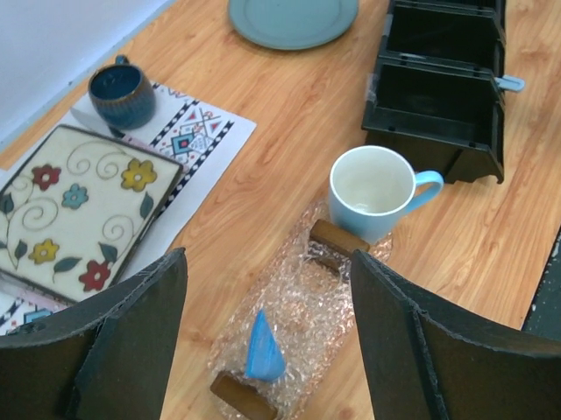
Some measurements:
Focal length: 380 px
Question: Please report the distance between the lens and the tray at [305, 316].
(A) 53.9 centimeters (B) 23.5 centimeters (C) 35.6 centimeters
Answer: C

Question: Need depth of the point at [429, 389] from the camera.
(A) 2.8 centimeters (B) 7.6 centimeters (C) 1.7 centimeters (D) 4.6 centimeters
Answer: B

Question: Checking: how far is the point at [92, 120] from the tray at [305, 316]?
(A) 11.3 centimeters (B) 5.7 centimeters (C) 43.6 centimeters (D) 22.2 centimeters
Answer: C

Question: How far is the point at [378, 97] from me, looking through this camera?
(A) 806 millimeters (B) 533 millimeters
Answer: B

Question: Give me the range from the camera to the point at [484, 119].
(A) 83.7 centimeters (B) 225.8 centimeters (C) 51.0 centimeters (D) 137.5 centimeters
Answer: C

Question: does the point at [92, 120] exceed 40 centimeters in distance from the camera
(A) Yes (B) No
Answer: A

